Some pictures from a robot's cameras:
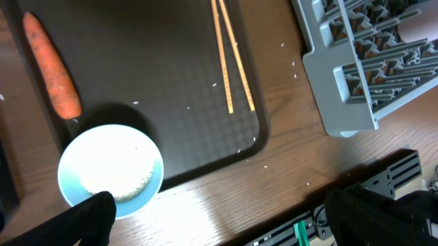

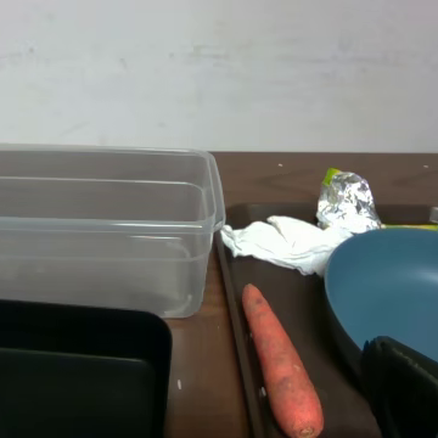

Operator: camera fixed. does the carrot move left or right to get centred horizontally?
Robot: left
